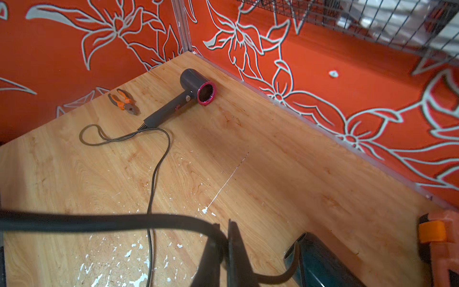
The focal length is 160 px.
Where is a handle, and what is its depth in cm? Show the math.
Position in the image: (158, 117)
Opposite edges: (146, 125), (191, 93)
Size in the image = √((191 - 146)² + (125 - 93)²) = 55 px
Physical size ≈ 16.1 cm
Distance = focal length · physical size / size in the image = 160 · 16.1 / 55 = 46.8 cm
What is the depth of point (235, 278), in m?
0.059
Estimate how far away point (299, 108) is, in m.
0.508
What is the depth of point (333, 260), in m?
0.247
